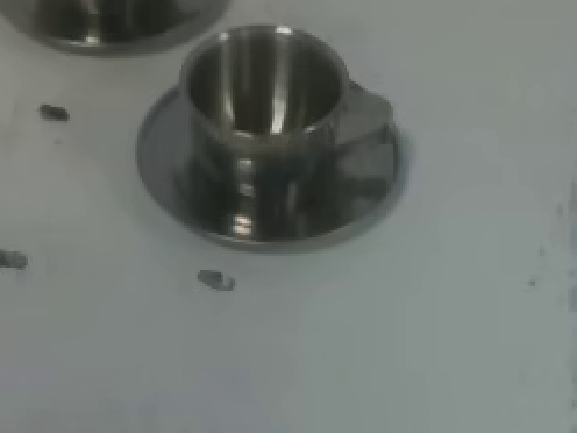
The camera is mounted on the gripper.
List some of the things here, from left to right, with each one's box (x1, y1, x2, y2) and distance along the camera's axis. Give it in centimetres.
metal saucer: [137, 88, 405, 249]; 49.7 cm
metal cup: [179, 26, 354, 186]; 49.7 cm

